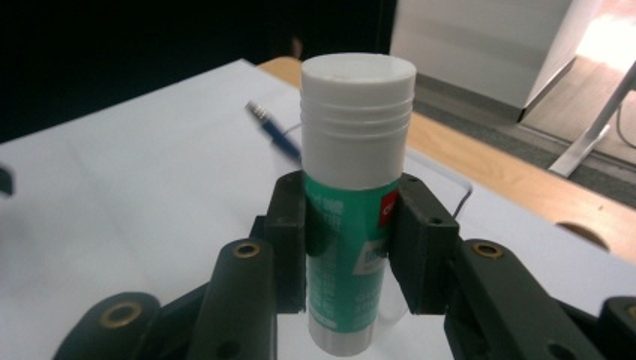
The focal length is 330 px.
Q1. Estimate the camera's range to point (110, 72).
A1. 102.1 cm

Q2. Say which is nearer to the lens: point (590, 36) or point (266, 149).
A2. point (266, 149)

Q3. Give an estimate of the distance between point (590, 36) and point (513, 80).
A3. 96.5 cm

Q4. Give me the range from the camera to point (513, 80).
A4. 145.7 cm

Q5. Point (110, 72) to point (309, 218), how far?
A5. 118.8 cm

